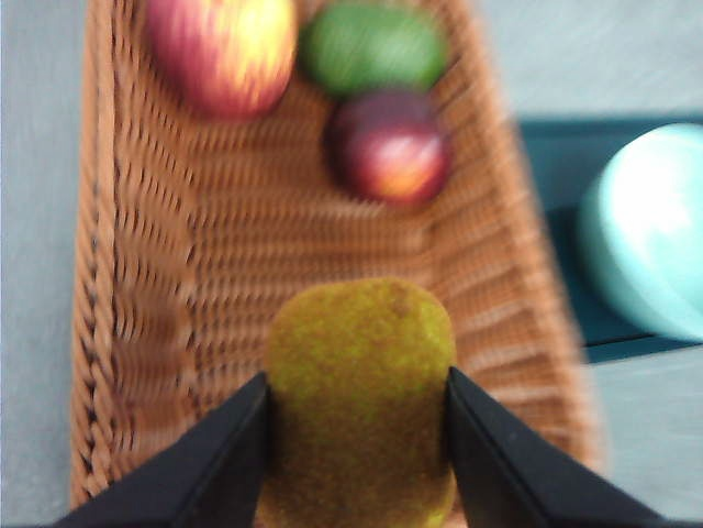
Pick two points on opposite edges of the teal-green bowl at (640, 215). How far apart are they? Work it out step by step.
True span ≈ 10.8 cm
Opposite edges: (639, 138), (639, 327)
Span in pixels = 327 − 138 = 189 px
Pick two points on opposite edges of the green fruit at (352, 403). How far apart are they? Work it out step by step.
True span ≈ 3.8 cm
Opposite edges: (272, 402), (443, 405)
Span in pixels = √((443 − 272)² + (405 − 402)²) = 171 px
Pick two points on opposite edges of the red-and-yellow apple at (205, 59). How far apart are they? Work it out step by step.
True span ≈ 6.3 cm
Opposite edges: (158, 59), (293, 59)
Span in pixels = 293 − 158 = 135 px
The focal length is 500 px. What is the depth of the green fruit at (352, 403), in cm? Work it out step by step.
Distance = focal length × true span / span in pixels = 500 × 3.8 / 171 = 11.1 cm
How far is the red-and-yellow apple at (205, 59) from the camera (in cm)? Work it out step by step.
Distance = focal length × true span / span in pixels = 500 × 6.3 / 135 = 23.3 cm
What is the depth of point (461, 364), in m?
0.26
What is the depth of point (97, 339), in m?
0.18
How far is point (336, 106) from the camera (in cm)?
26.4
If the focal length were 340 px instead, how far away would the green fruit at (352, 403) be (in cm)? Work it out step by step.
Distance = focal length × true span / span in pixels = 340 × 3.8 / 171 = 7.6 cm
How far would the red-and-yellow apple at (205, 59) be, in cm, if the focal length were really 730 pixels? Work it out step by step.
Distance = focal length × true span / span in pixels = 730 × 6.3 / 135 = 34.1 cm
